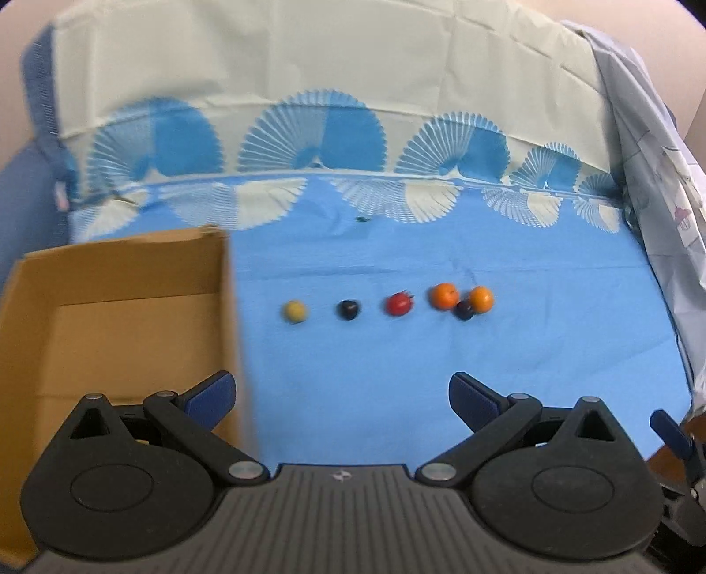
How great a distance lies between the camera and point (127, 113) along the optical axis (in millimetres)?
392

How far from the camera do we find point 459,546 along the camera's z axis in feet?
0.127

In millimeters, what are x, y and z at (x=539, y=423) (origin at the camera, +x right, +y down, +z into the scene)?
(54, 36, 75)

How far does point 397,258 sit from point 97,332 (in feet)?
1.407

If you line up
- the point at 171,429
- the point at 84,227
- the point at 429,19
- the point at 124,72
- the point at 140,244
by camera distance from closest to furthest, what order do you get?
the point at 171,429 < the point at 140,244 < the point at 124,72 < the point at 429,19 < the point at 84,227

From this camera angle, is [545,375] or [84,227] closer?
[545,375]

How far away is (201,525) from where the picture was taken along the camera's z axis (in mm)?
41

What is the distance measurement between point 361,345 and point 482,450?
335mm

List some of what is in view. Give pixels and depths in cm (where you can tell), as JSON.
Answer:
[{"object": "red fruit", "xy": [399, 304], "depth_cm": 41.7}, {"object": "pale sheet", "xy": [653, 177]}, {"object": "cardboard box", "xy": [119, 309], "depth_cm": 34.3}, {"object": "yellow fruit", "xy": [294, 311], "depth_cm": 39.8}, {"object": "dark fruit", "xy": [347, 309], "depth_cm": 40.7}, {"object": "blue cloth", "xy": [441, 353], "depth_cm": 40.1}]

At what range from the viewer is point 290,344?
388 mm

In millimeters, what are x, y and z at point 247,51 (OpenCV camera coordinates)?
(-153, -385, 397)

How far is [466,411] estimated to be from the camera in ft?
0.376

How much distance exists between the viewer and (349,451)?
1.042 feet

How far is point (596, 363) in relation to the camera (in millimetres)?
408

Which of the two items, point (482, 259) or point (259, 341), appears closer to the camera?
point (259, 341)

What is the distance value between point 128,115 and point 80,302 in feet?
1.030

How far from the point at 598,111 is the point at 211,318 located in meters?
0.984

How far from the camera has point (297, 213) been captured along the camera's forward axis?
510mm
